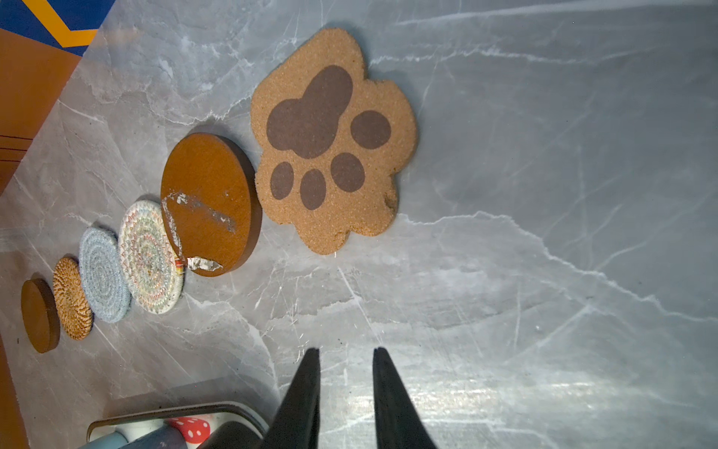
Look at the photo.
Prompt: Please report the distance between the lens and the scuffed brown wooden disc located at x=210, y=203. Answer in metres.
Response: 0.199 metres

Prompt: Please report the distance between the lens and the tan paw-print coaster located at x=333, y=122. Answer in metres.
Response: 0.153 metres

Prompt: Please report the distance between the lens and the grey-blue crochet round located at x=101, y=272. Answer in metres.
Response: 0.296 metres

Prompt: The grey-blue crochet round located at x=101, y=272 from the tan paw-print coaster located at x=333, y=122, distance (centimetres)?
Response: 33.8 centimetres

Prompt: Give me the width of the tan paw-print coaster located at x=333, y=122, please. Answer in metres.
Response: 0.116 metres

